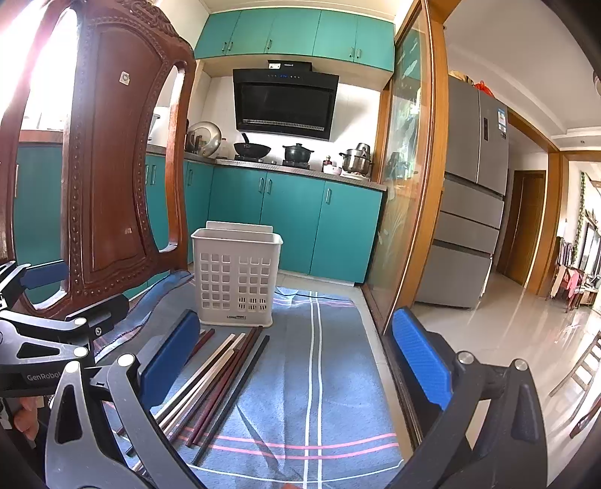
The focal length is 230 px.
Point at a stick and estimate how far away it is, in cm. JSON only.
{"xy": [239, 388], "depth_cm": 24.3}
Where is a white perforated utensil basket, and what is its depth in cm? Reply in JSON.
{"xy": [234, 263], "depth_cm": 35.0}
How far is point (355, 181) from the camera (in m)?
1.555
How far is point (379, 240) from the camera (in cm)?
158.2
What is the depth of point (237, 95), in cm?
164.8
